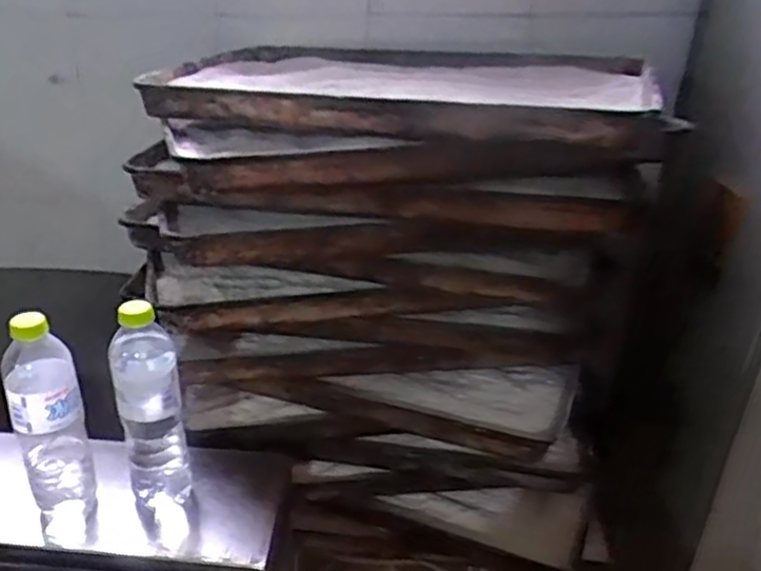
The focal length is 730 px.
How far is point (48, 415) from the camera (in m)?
0.682
